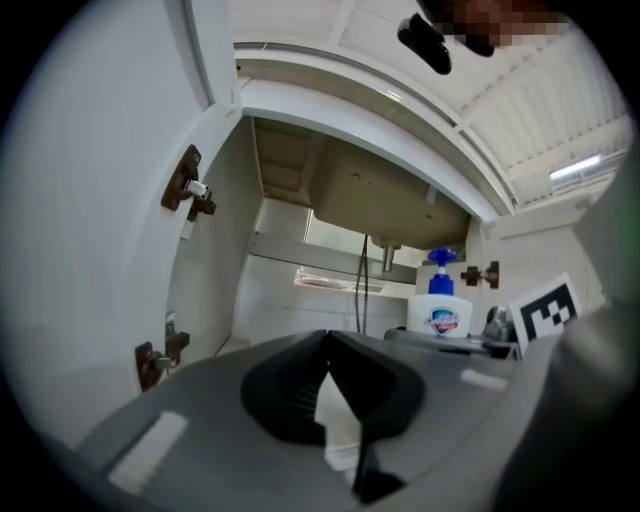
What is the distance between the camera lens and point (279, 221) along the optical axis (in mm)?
579

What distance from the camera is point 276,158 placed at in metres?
0.347

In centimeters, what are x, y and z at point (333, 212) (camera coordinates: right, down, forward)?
(3.2, -11.9, 40.5)

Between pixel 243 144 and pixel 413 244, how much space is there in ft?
1.891

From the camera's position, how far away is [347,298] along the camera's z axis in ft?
2.027

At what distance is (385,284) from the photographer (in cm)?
70.1

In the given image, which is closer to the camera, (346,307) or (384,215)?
(384,215)

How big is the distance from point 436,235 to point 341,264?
34.9cm

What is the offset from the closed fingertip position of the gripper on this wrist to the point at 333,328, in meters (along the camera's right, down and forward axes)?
(0.041, 0.257, 0.490)

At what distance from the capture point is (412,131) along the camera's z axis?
0.200 meters

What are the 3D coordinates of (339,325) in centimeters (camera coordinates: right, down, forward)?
(7.5, 30.1, 60.7)

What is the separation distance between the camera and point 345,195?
12.35 inches

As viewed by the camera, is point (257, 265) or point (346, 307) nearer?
point (257, 265)

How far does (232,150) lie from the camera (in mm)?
205

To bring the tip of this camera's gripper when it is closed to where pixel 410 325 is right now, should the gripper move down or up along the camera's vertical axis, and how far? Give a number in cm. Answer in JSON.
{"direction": "down", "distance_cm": 2.6}

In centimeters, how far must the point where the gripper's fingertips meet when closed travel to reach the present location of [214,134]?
21.9

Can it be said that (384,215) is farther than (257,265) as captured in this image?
No

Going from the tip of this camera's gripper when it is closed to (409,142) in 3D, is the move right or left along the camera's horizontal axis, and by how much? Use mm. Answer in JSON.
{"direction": "right", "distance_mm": 141}

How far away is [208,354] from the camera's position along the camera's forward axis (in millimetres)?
259

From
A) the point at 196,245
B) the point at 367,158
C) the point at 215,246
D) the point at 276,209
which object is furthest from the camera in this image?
the point at 276,209

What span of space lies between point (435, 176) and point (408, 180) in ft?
0.181

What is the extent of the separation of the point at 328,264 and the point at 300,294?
0.160 meters

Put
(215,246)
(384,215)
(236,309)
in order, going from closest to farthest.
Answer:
(215,246)
(384,215)
(236,309)

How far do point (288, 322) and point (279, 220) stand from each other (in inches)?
15.98

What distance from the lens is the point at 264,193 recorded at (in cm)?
53.2

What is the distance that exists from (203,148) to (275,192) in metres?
0.438

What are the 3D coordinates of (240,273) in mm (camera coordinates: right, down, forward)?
(-274, 61, 469)
